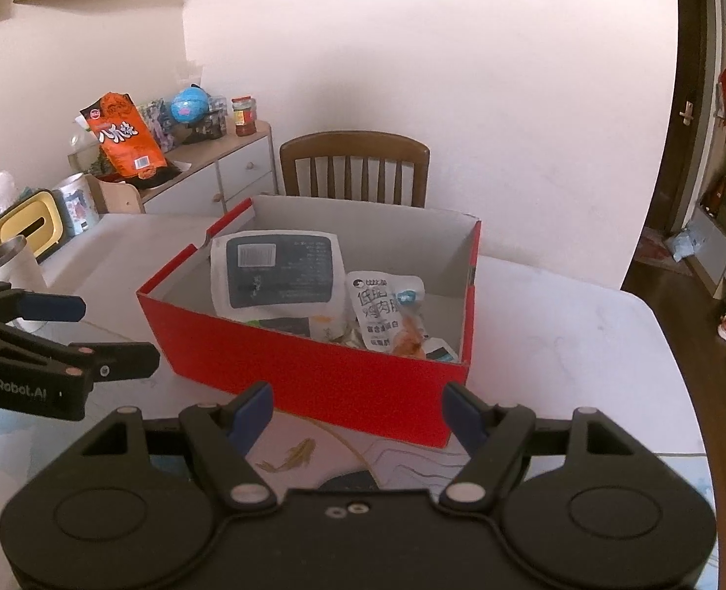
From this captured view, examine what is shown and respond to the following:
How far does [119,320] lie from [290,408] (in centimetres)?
29.9

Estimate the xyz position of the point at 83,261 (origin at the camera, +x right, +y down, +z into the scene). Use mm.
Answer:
(-543, -69, 558)

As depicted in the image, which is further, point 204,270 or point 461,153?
point 461,153

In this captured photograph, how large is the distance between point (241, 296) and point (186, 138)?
3.764ft

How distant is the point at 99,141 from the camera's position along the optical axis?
66.0cm

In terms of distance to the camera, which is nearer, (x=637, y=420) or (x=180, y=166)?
(x=637, y=420)

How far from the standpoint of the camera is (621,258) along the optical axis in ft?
3.392

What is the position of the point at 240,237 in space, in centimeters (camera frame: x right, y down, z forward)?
(-10.2, -4.8, 29.1)

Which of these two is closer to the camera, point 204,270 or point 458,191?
point 204,270

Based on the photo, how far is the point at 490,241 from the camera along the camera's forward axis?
1.172 metres

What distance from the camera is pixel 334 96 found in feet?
3.397

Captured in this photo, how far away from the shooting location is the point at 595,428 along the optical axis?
7.4cm

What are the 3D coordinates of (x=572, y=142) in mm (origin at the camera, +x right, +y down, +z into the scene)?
(623, -454, 890)

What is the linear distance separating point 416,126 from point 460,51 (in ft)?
0.906

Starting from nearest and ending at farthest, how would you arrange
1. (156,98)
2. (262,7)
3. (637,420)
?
(637,420) < (262,7) < (156,98)

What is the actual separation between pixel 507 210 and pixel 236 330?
104.8 cm

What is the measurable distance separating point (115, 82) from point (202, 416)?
1.237 m

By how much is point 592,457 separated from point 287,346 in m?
0.211

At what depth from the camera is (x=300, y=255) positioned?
0.310 meters

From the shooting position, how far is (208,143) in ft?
3.562

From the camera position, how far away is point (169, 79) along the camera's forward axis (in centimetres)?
101.8

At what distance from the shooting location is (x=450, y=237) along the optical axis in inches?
15.40

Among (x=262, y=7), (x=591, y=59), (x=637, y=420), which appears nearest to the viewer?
(x=637, y=420)
